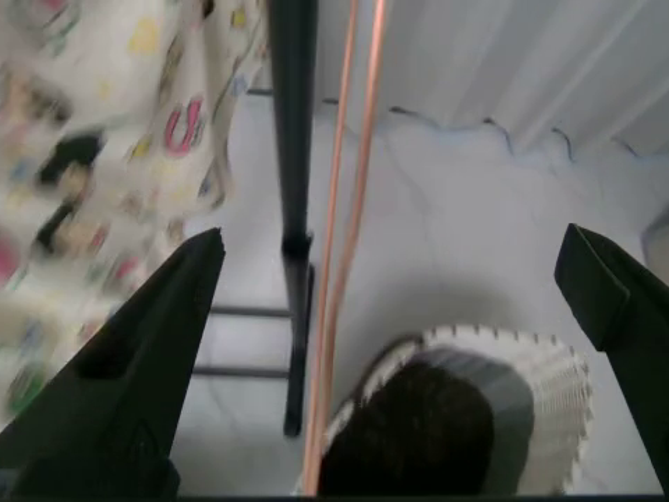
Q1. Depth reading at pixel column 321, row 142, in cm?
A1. 124.3

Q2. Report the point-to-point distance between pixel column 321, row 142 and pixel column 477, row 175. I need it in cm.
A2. 44.4

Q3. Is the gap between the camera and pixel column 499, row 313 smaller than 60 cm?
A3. nope

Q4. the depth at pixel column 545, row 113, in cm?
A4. 112.5

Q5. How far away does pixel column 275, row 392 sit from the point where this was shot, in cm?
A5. 104.5

